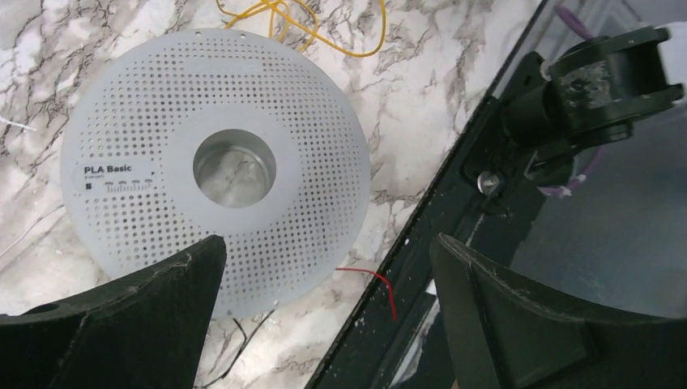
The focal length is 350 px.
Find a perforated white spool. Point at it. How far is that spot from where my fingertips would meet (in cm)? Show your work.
Where the fingertips would meet: at (329, 243), depth ≈ 14.9 cm
Perforated white spool: at (203, 83), depth ≈ 23.9 cm
Ahead = object depth − fingertip depth = 23.9 − 14.9 = 9.0 cm
Right of the fingertips ≈ -9.1 cm
Down from the fingertips ≈ -9.8 cm
Total distance = √(ahead² + right² + down²) = √(9.0² + (-9.1)² + (-9.8)²) = 16.1 cm
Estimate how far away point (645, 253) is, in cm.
46.7
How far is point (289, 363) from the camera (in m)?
0.300
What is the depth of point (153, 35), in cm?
29.1
